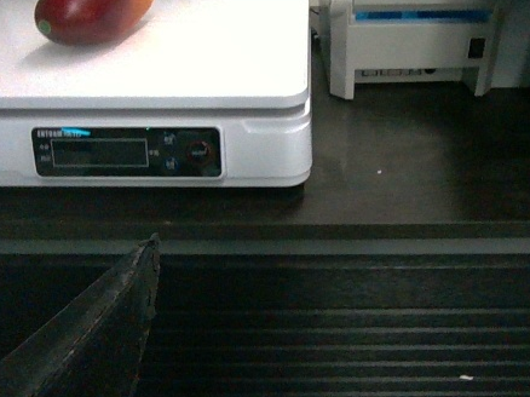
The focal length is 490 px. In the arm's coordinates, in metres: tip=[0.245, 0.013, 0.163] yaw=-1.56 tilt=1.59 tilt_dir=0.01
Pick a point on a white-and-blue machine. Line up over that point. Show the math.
White-and-blue machine: at (414, 0)
Going straight down, the gripper lands: below the picture
Error right in the picture ≈ 0.088 m
Error up in the picture ≈ 0.404 m
Picture right, in the arm's axes = (cos(yaw), sin(yaw)) = (cos(-1.56), sin(-1.56)) = (0.011, -1.000)
Picture up, in the arm's axes = (-sin(yaw), cos(yaw)) = (1.000, 0.011)
Move = error right × picture right + error up × picture up = 0.088 × (0.011, -1.000) + 0.404 × (1.000, 0.011) = (0.405, -0.084) m
New position = tip + move = (0.245, 0.013) + (0.405, -0.084) = (0.650, -0.071) m
Length of the move = √(0.405² + (-0.084)²) = 0.414 m
Lined up already (within 0.02 m)? 0.414 ≥ 0.02, so no
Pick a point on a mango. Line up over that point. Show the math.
Mango: at (94, 6)
Going straight down, the gripper lands: below the picture
Error right in the picture ≈ -0.183 m
Error up in the picture ≈ 0.310 m
Picture right, in the arm's axes = (cos(yaw), sin(yaw)) = (cos(-1.56), sin(-1.56)) = (0.011, -1.000)
Picture up, in the arm's axes = (-sin(yaw), cos(yaw)) = (1.000, 0.011)
Move = error right × picture right + error up × picture up = -0.183 × (0.011, -1.000) + 0.310 × (1.000, 0.011) = (0.308, 0.186) m
New position = tip + move = (0.245, 0.013) + (0.308, 0.186) = (0.553, 0.199) m
Length of the move = √(0.308² + 0.186²) = 0.360 m
Lined up already (within 0.02 m)? 0.360 ≥ 0.02, so no
